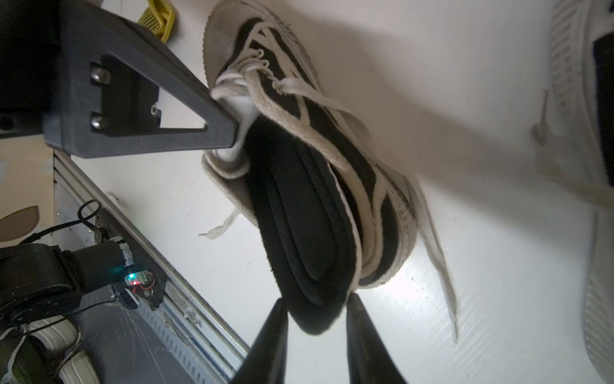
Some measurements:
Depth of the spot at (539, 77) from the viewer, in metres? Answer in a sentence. The z-distance from the camera to the spot at (539, 77) is 0.128 m.
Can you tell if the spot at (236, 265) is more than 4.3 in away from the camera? Yes
